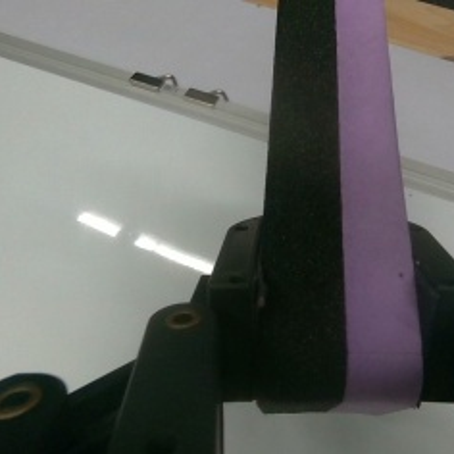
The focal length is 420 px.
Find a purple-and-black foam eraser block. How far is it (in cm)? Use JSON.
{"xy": [341, 331], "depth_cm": 7.7}
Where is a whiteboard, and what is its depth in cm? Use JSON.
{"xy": [14, 149], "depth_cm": 20.7}
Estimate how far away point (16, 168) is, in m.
0.201
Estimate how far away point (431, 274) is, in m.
0.079
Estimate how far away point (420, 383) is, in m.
0.076
